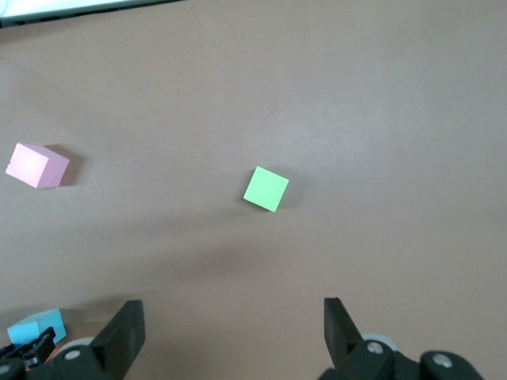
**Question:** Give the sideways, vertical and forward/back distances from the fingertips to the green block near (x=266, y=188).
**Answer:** Travel 33mm to the right, 23mm up and 368mm forward.

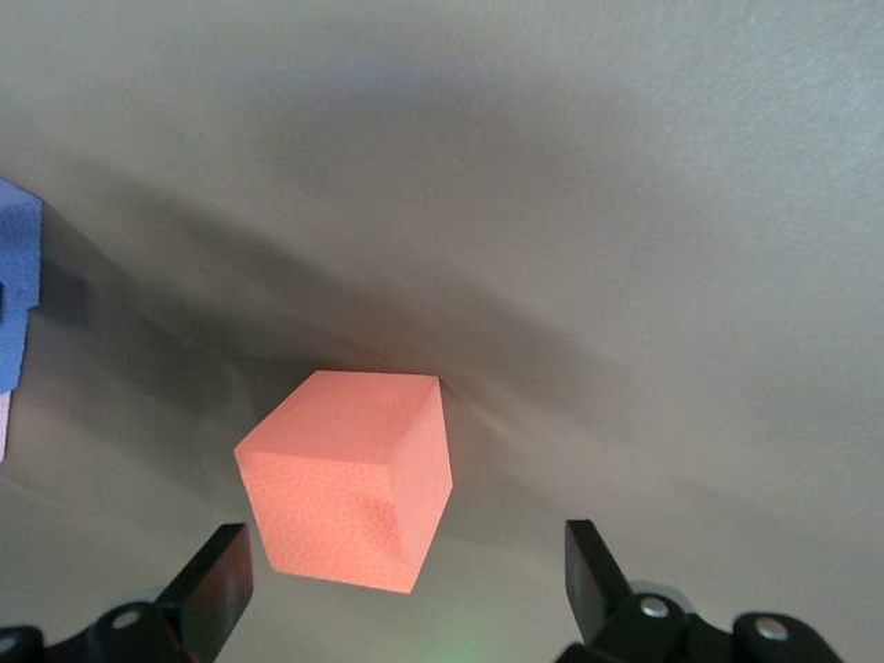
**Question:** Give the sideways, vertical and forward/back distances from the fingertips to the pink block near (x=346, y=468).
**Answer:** Travel 21mm to the left, 15mm up and 12mm forward.

